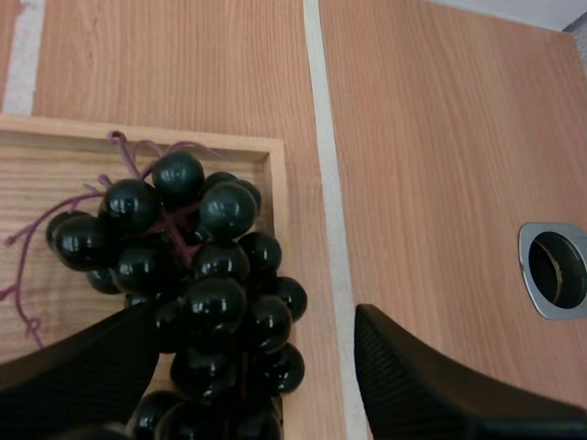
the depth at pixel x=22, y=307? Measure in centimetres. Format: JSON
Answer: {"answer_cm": 16}
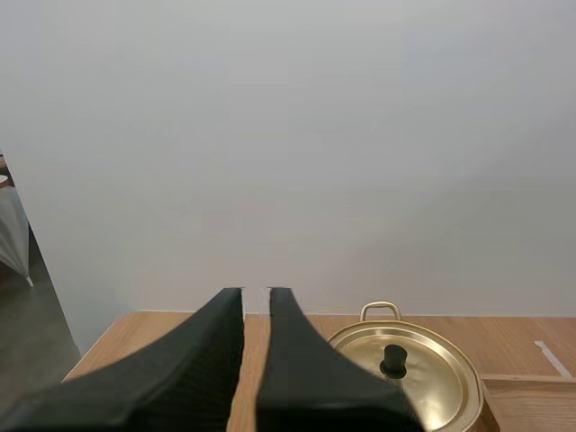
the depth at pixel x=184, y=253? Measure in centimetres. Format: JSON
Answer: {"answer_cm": 56}
